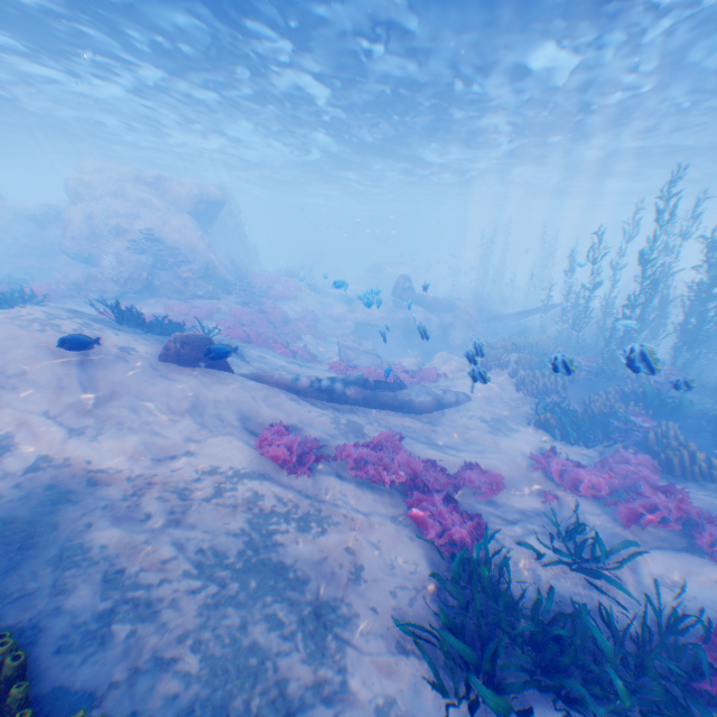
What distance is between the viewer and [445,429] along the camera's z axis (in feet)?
37.5

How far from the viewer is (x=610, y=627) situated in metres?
5.27

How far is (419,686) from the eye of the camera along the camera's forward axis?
4.56 meters

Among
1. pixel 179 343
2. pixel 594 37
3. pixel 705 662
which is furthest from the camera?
pixel 594 37

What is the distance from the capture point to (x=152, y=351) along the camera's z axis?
377 inches

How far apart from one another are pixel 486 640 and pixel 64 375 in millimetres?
9380

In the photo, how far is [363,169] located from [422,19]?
25489 mm

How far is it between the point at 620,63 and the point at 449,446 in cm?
1623

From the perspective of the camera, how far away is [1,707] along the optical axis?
345 centimetres

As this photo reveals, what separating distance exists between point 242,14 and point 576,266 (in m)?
15.8

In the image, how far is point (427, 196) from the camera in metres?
51.2

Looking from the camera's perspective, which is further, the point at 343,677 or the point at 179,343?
the point at 179,343

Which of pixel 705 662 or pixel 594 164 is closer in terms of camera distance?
pixel 705 662

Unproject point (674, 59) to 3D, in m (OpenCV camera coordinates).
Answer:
(11.83, -11.16, 13.40)

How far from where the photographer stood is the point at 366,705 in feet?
14.0

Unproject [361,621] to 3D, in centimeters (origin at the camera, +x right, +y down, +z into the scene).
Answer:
(4, 379, 517)

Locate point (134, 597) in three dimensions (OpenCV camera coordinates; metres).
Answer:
(-2.94, 3.14, 4.71)

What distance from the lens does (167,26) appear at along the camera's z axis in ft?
44.5

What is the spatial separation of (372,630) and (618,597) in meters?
4.26

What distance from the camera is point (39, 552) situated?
4.96 metres

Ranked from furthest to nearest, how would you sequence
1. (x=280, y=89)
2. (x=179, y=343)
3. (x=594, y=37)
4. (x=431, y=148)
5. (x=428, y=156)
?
(x=428, y=156), (x=431, y=148), (x=280, y=89), (x=594, y=37), (x=179, y=343)

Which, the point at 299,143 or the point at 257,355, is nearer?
the point at 257,355

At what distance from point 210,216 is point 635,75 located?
25.5 m
